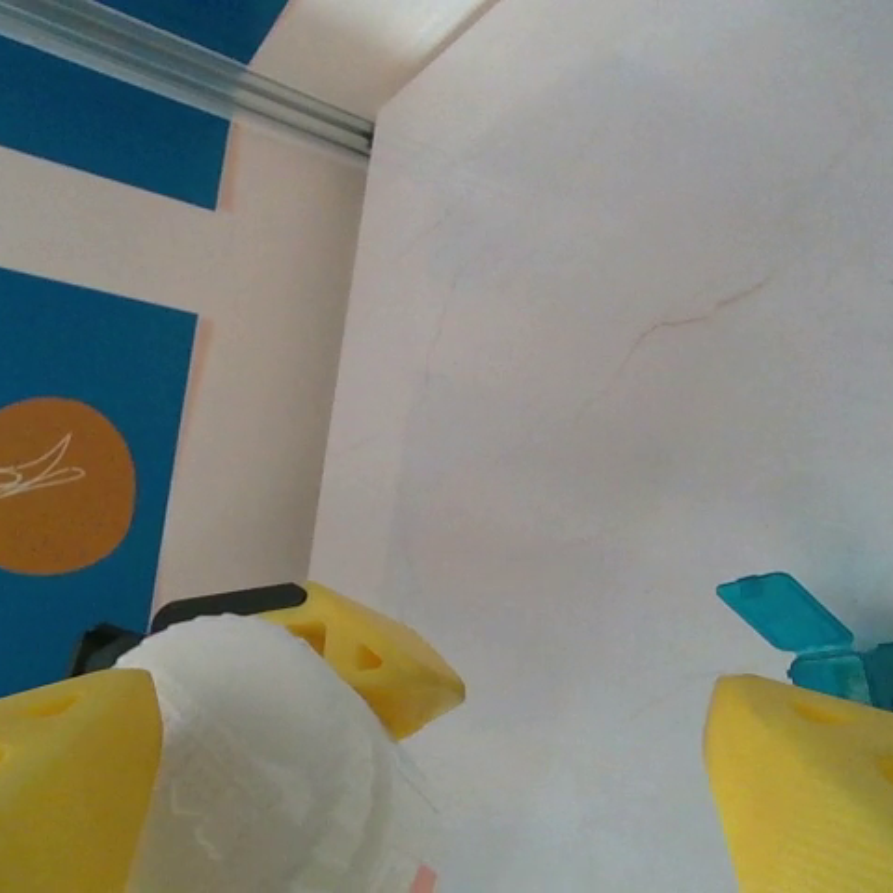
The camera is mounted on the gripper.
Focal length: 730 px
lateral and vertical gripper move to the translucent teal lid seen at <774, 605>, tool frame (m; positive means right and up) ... [0.113, -0.081]
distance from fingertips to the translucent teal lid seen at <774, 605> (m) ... 0.185
